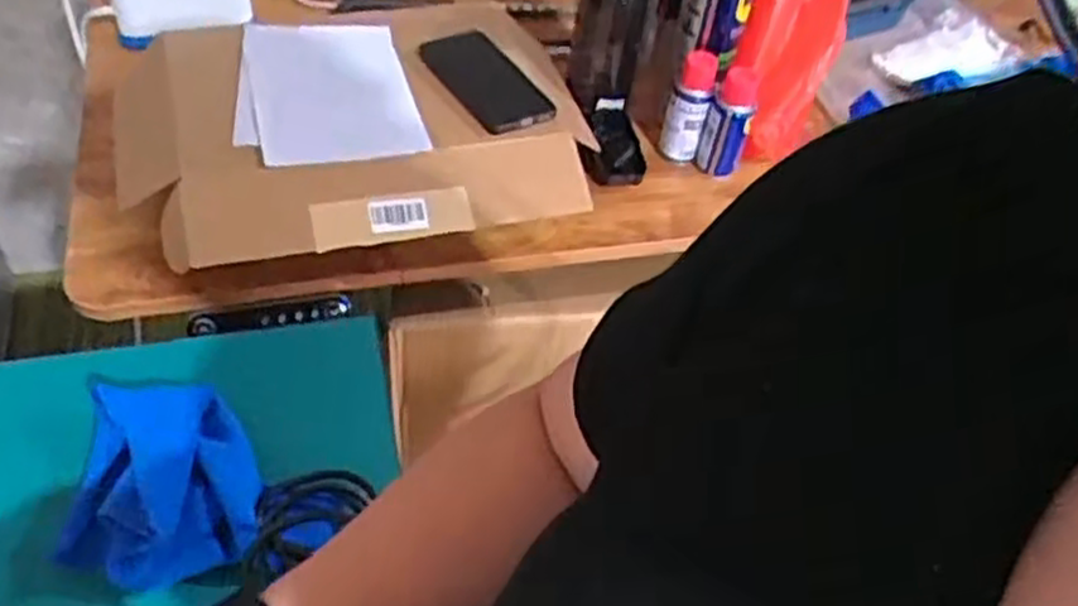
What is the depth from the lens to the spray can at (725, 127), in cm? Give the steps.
Opposite edges: (747, 67), (712, 176)
Real span parallel to the image plane ≈ 11.9 cm
Apparent span = √((747 - 712)² + (176 - 67)²) = 114 px
Focal length ≈ 920 px
Depth = focal length × real span / apparent span = 920 × 11.9 / 114 = 96.0 cm
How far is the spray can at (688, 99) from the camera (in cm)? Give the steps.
Opposite edges: (706, 50), (671, 160)
Real span parallel to the image plane ≈ 12.1 cm
Apparent span = √((706 - 671)² + (160 - 50)²) = 115 px
Depth = focal length × real span / apparent span = 920 × 12.1 / 115 = 96.8 cm
